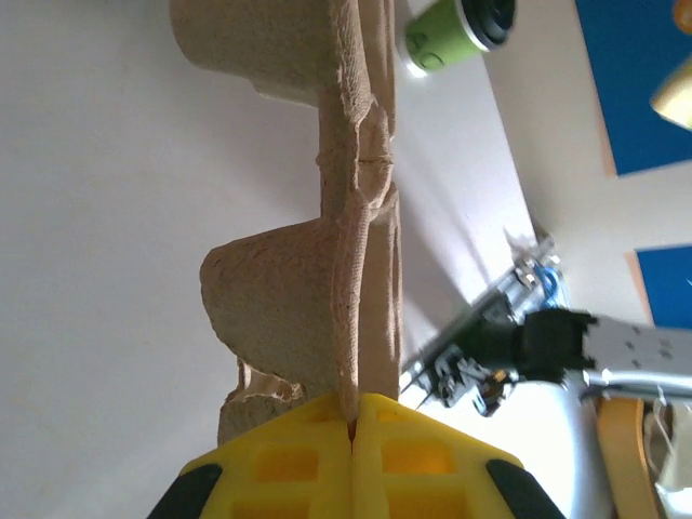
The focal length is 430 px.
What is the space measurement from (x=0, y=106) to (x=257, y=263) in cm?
27.8

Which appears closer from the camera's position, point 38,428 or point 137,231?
point 38,428

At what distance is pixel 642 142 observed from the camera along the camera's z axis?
622mm

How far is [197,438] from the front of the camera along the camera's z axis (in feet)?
1.052

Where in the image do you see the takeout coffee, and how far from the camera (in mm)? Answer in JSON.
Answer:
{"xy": [454, 27], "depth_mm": 463}

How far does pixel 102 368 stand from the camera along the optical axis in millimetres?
284

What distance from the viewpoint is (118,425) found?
28.7 centimetres

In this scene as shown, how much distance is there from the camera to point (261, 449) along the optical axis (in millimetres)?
69

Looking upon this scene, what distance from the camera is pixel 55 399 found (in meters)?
0.266

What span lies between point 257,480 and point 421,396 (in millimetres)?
458

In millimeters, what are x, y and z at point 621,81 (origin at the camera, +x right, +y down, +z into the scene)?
(399, -258, 612)

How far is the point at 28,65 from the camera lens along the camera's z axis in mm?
275

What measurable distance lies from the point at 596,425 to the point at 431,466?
919mm

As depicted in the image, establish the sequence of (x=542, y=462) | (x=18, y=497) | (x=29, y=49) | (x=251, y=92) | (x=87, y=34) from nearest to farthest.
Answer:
(x=18, y=497)
(x=29, y=49)
(x=87, y=34)
(x=251, y=92)
(x=542, y=462)

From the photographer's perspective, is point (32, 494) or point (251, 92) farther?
point (251, 92)

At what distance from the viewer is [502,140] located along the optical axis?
0.687 metres

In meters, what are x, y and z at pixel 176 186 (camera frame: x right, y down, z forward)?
(-0.132, -0.057, 0.330)

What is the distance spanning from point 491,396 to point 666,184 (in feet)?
1.339
